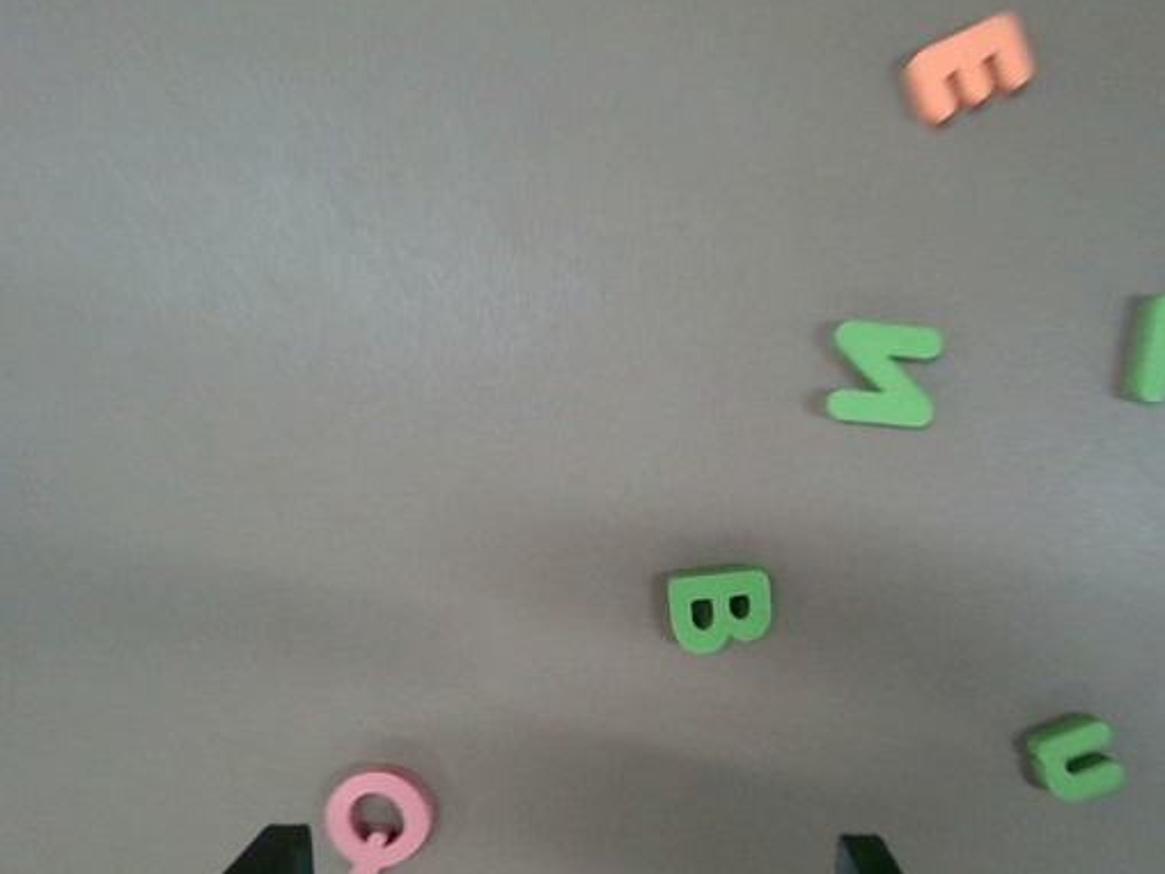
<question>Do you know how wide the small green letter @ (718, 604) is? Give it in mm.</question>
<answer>32 millimetres</answer>
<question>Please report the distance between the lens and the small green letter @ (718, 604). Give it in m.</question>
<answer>0.277 metres</answer>
